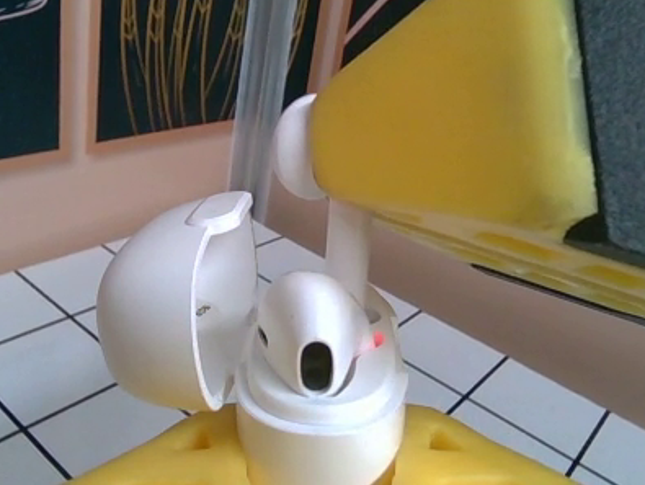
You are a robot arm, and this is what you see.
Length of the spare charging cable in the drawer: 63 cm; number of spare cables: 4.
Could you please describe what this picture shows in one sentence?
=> A yellow gripper finger is beside a white earbud at an open white charging case that has another earbud in it, with a white tiled surface and framed pictures in the background.
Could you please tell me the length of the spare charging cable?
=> The spare charging cable is 63 cm long.
How far does the open case @ (312,472) lie from the point of view of this shot? Roughly is fine.
=> 7 centimetres
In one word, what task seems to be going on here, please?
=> Inserting
